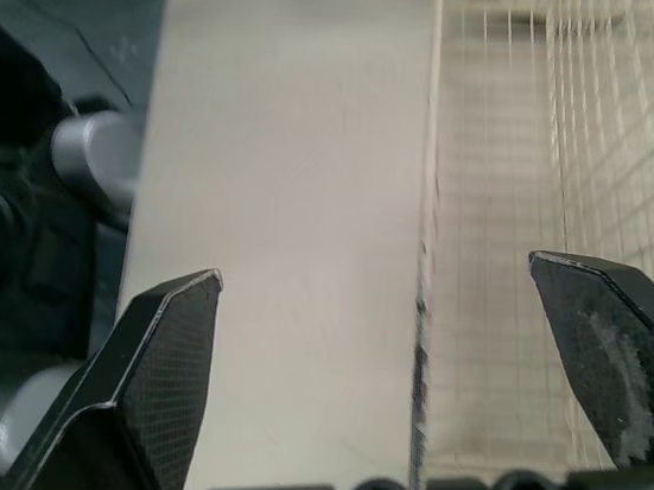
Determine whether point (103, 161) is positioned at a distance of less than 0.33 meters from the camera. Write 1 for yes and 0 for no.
0
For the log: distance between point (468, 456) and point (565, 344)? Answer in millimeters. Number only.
140
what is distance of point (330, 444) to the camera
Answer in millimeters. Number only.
214
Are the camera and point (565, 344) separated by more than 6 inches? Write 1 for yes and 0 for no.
0
